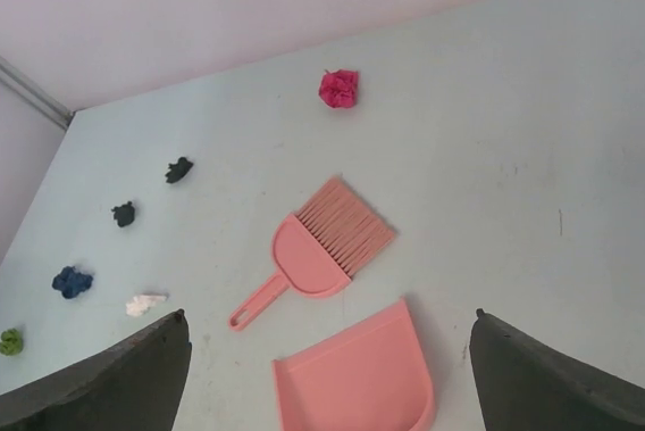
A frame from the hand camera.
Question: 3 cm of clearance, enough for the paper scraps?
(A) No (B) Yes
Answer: (A) No

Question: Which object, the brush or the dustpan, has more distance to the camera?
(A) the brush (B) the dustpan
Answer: (A) the brush

